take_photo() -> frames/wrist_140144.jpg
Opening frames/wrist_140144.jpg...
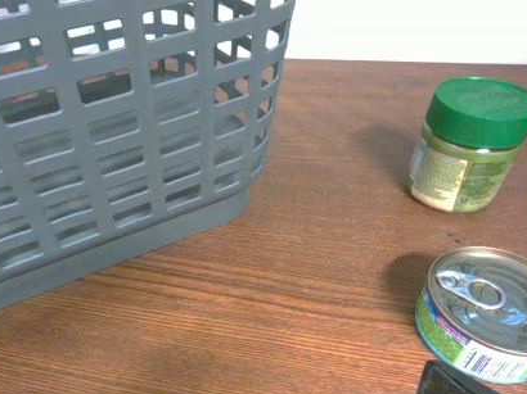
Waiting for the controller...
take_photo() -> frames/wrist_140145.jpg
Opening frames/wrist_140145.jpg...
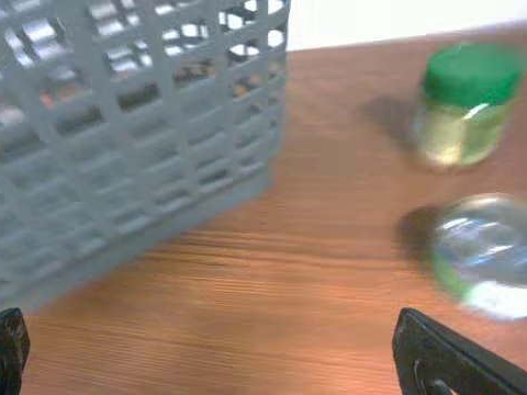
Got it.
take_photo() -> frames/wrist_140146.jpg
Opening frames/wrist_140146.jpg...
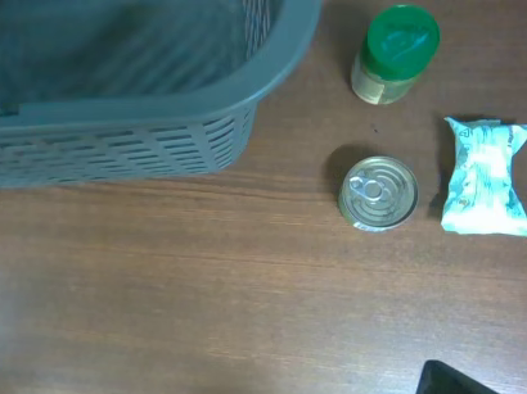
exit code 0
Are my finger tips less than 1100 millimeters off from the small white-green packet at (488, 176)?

yes

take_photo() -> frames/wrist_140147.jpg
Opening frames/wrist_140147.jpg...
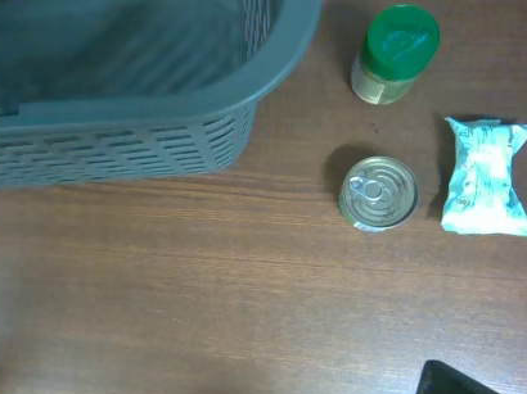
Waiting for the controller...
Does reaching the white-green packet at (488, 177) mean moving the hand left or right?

right

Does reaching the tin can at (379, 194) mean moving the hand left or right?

right

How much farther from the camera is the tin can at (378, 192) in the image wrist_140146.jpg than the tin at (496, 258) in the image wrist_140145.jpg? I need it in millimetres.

216

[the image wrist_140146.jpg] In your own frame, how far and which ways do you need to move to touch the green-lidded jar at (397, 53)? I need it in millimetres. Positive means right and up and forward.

[180, 61, 355]

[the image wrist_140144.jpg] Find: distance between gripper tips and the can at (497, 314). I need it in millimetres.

210

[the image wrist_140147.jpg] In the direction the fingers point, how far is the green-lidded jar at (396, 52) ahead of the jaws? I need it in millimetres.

356

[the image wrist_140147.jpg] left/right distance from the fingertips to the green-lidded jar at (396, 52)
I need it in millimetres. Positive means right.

179

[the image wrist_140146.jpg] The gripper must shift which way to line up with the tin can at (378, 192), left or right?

right

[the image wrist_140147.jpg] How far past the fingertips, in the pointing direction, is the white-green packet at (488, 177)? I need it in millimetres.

332

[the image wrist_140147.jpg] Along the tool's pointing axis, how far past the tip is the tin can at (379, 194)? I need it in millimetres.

336

